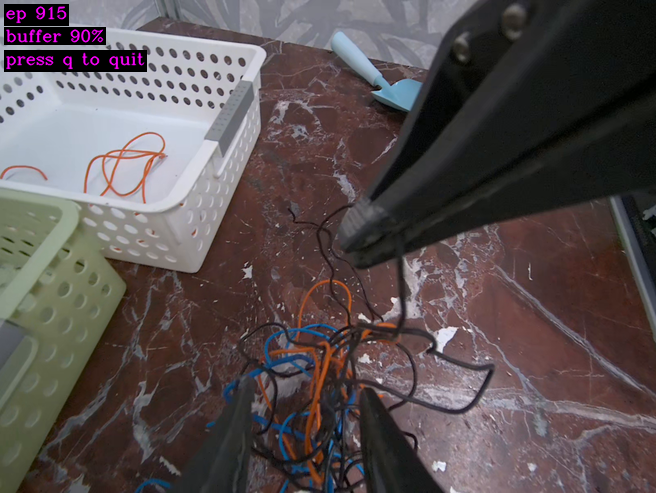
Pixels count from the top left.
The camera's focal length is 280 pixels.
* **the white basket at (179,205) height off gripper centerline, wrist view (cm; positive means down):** -3.1
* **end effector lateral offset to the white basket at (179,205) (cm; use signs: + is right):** -8.0
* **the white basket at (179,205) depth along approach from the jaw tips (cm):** 10.1
